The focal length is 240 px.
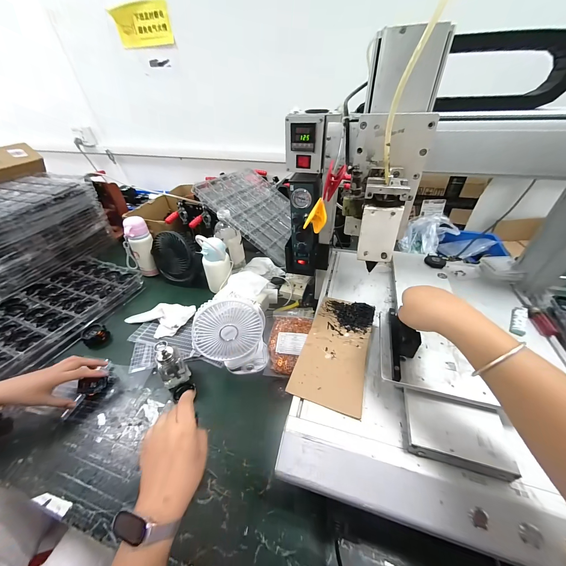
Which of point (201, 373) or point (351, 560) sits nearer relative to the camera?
point (351, 560)

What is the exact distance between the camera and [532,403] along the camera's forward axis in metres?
0.23

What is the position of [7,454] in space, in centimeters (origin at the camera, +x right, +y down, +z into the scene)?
(-53.2, 33.1, 46.5)

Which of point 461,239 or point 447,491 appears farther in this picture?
point 461,239

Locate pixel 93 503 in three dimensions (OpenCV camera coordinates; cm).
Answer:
(-32.2, 37.5, 40.9)

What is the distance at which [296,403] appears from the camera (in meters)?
0.39

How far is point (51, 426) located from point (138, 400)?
0.16 m

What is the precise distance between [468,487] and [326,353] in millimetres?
246

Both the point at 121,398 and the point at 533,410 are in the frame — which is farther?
the point at 121,398

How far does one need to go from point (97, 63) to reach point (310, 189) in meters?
1.33

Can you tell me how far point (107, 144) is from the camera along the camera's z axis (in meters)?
1.32

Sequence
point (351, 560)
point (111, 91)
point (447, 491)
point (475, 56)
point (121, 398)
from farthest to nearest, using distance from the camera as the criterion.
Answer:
point (111, 91)
point (475, 56)
point (121, 398)
point (351, 560)
point (447, 491)

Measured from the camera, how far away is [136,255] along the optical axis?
0.84 metres

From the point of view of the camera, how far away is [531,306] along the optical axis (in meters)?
0.51

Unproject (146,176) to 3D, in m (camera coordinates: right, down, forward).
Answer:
(-0.816, -0.639, 1.438)

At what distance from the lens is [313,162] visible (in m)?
0.50

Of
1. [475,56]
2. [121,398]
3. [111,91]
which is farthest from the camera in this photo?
[111,91]

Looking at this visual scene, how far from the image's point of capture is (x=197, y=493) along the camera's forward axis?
1.351ft

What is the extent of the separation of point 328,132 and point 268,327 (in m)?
0.51

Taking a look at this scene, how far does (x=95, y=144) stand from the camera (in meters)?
1.30

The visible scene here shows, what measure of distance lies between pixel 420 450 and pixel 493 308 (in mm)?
379

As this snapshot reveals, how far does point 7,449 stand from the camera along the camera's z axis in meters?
0.47

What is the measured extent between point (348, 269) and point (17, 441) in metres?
0.81
